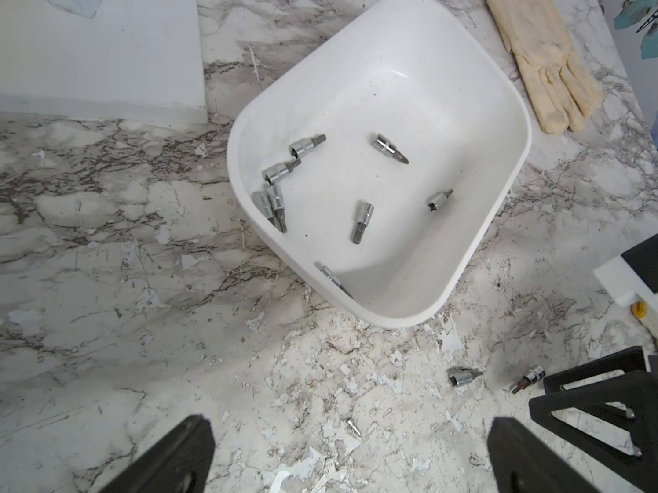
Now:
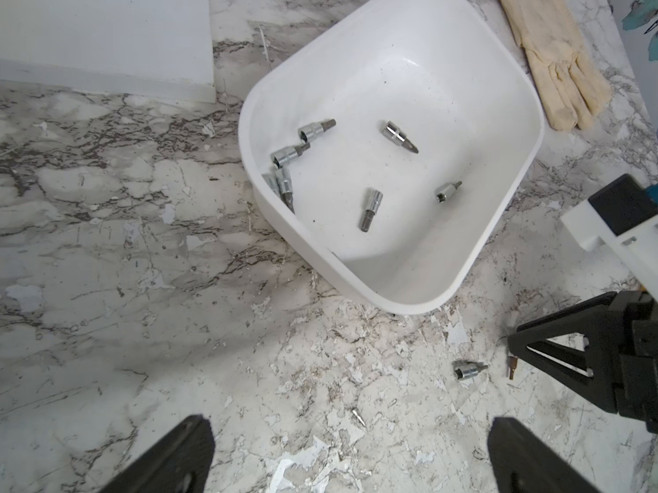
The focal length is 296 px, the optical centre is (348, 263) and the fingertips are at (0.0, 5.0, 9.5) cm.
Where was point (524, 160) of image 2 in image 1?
[513, 167]
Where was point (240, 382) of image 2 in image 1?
[236, 397]
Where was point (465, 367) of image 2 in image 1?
[460, 375]
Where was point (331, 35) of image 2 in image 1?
[319, 54]
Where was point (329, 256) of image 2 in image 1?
[317, 274]
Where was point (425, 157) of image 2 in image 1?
[416, 166]
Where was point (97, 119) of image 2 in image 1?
[93, 145]
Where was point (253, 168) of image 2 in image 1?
[240, 189]
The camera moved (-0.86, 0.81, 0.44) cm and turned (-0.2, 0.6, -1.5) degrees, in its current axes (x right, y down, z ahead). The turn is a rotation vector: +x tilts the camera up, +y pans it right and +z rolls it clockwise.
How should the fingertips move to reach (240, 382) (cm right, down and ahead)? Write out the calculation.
Match in image 1: (236, 397)
Lens distortion: small
With the camera's turn undone = (236, 397) rotated by (0.2, -0.6, 1.5) degrees = (229, 393)
Parallax in x = 229 - 240 = -11 px
Pixels from centre = 229 - 348 = -119 px
Depth = (focal length × move right - pixels from centre × move ahead) / parallax = (296 × (-0.86) - (-119) × 0.44) / (-11) = (-254.56 - (-52.36)) / (-11) = -202.2 / (-11) = 18.4 cm
Right of the camera ≈ -6.8 cm
Down from the camera ≈ 7.0 cm
From the fingertips = (right, down, depth) - fingertips = (-6.8, 7.0, 18.4) - (0.0, 5.0, 9.5) = (-6.8, 2.0, 8.9) cm
Between the fingers? no
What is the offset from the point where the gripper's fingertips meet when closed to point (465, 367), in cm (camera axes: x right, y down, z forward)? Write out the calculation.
Match in image 1: (460, 375)
Lens distortion: small
With the camera's turn undone = (460, 375) rotated by (0.2, -0.6, 1.5) degrees = (453, 376)
Parallax in x = 453 - 465 = -12 px
Pixels from centre = 453 - 348 = 105 px
Depth = (focal length × move right - pixels from centre × move ahead) / parallax = (296 × (-0.86) - 105 × 0.44) / (-12) = (-254.56 - 46.2) / (-12) = -300.76 / (-12) = 25.1 cm
Right of the camera ≈ 9.9 cm
Down from the camera ≈ 8.3 cm
From the fingertips = (right, down, depth) - fingertips = (9.9, 8.3, 25.1) - (0.0, 5.0, 9.5) = (9.9, 3.3, 15.6) cm
Between the fingers? no
